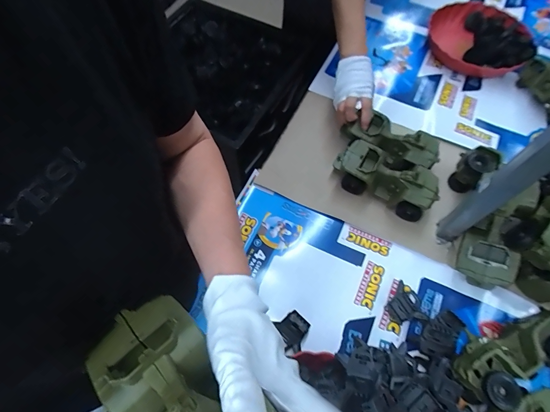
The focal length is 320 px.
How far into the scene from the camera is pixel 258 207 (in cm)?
61.2

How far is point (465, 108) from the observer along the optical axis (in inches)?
28.28

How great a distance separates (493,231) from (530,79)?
0.46 metres

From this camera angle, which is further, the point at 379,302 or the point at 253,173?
the point at 253,173

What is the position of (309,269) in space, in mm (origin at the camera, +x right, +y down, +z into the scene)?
(60, 111, 560)

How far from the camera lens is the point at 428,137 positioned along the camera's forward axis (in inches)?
23.85

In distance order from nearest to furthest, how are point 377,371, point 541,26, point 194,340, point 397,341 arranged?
point 194,340
point 377,371
point 397,341
point 541,26

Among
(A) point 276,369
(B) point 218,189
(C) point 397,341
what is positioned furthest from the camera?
(C) point 397,341

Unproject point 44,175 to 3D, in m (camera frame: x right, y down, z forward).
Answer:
(-0.121, -0.016, 0.169)

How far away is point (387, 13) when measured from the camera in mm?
882

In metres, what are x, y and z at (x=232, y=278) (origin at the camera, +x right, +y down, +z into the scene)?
(-0.034, 0.060, 0.263)

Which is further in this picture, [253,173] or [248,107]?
[248,107]

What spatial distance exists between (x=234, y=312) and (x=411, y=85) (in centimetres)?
71.7

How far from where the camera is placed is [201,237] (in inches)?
12.03

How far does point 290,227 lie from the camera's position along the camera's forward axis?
23.30 inches

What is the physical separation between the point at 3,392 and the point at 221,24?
3.209ft

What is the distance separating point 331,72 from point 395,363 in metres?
0.64

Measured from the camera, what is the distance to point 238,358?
198 mm

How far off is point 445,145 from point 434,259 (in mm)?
260

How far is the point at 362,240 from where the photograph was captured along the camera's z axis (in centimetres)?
58.1

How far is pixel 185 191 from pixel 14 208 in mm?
176

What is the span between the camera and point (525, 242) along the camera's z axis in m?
0.46

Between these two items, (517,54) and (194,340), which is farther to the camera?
(517,54)
